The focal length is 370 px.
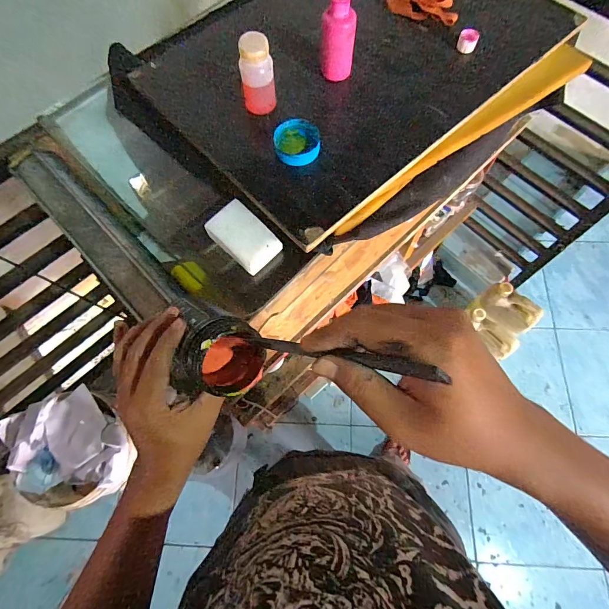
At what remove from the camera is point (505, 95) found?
0.52 m

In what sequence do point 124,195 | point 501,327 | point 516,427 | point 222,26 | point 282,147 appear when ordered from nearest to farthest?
point 516,427 → point 282,147 → point 222,26 → point 124,195 → point 501,327

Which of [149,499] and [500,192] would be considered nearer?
[149,499]

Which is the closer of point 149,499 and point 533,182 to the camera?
point 149,499

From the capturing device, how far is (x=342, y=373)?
19.7cm

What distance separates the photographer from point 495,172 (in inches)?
49.67

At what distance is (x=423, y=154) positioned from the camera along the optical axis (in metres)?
0.51

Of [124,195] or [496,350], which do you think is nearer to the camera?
[124,195]

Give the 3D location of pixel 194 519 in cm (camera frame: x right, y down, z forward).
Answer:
(-35.6, 69.4, 120.2)

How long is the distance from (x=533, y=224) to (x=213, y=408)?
50.43 inches

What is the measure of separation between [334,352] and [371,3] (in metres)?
0.63

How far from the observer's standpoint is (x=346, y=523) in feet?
1.03

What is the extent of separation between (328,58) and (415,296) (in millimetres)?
1048

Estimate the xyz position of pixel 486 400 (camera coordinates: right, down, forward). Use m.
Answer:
(0.091, 0.048, 0.186)

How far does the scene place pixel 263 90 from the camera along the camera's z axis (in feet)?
1.63

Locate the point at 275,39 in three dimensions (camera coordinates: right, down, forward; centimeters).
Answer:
(-4.4, -41.2, 58.0)

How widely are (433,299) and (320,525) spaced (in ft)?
4.40

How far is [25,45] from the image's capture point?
1350 mm

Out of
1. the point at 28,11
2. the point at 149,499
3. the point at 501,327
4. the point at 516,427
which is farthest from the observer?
the point at 28,11

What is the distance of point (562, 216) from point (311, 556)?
4.115 feet

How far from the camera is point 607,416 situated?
4.313 ft

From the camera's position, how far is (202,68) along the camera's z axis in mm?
557

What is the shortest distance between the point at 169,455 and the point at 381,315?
232mm
